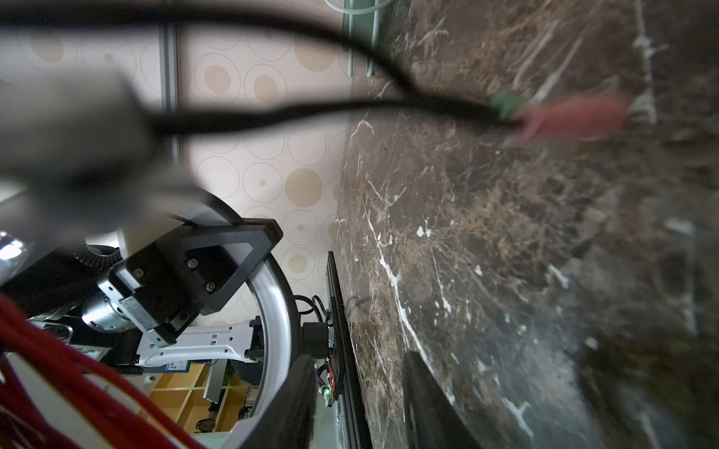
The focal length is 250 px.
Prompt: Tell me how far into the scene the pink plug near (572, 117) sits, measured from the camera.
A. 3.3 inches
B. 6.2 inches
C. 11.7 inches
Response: A.

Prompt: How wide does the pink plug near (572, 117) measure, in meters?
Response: 0.014 meters

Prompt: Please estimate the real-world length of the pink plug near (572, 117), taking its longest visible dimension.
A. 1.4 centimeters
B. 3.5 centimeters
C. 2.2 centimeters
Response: B.

